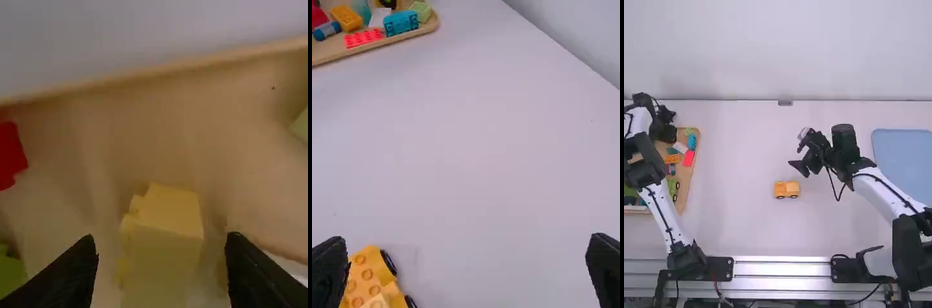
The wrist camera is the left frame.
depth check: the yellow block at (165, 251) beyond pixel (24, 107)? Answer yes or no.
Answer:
no
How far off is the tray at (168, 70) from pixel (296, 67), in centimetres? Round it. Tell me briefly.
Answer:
The 3D distance between pixel (296, 67) and the tray at (168, 70) comes to 4 centimeters.
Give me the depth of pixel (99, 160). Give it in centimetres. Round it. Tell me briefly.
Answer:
Seen from the camera, pixel (99, 160) lies at a depth of 10 centimeters.
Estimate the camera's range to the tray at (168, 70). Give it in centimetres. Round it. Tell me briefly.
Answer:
The distance between the lens and the tray at (168, 70) is 8 centimeters.
